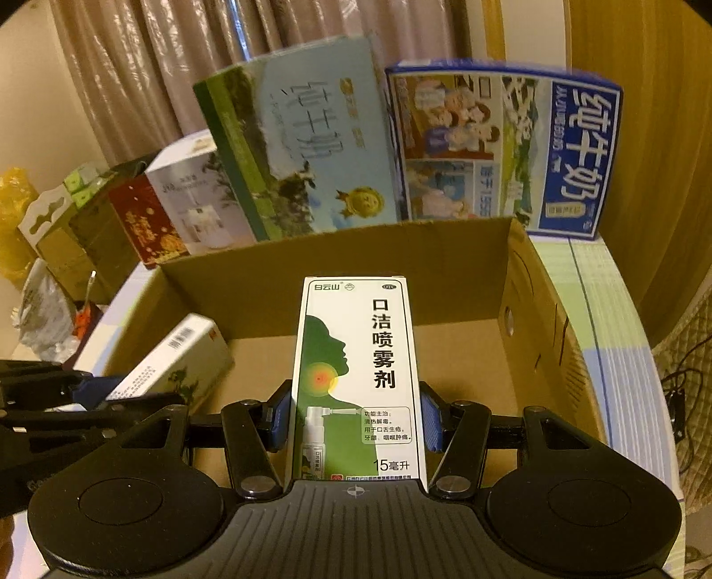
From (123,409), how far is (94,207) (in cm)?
118.2

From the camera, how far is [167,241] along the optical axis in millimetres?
497

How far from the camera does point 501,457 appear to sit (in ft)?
0.74

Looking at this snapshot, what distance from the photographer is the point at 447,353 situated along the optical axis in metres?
0.32

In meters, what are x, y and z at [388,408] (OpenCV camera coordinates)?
(0.013, 0.037, 0.120)

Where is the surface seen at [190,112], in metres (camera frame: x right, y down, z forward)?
(-0.720, -0.855, 1.141)

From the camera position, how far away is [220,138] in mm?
337

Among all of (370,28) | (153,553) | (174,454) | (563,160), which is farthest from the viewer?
(370,28)

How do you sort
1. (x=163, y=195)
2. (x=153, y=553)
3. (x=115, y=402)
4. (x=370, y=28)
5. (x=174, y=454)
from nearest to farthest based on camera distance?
(x=153, y=553) → (x=174, y=454) → (x=115, y=402) → (x=163, y=195) → (x=370, y=28)

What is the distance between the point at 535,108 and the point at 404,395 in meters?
0.35

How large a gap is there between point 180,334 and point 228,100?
0.894ft

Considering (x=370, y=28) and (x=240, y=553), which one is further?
(x=370, y=28)

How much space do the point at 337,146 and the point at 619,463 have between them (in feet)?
1.21

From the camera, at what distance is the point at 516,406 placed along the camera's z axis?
26.7 centimetres

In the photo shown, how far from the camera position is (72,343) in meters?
0.79

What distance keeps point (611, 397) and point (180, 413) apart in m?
0.34

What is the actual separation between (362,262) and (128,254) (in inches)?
47.26

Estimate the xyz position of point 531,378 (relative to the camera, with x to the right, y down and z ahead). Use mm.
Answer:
(135, 53, 225)

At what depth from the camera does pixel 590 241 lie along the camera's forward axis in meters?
0.38

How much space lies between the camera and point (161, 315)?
287 mm

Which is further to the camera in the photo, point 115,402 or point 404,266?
point 404,266

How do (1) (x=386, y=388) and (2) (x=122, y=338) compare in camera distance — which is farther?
(2) (x=122, y=338)

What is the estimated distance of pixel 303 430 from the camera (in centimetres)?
11.4
